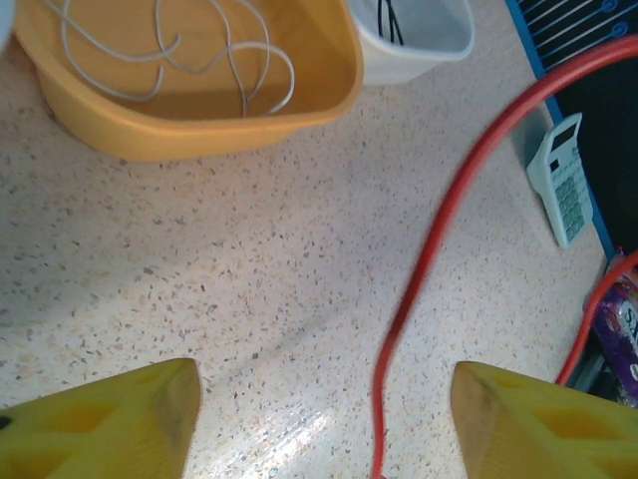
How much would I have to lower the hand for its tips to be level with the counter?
127 mm
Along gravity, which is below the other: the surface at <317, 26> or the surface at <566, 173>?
the surface at <566, 173>
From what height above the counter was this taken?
207 mm
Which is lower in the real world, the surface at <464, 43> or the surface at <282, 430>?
the surface at <282, 430>
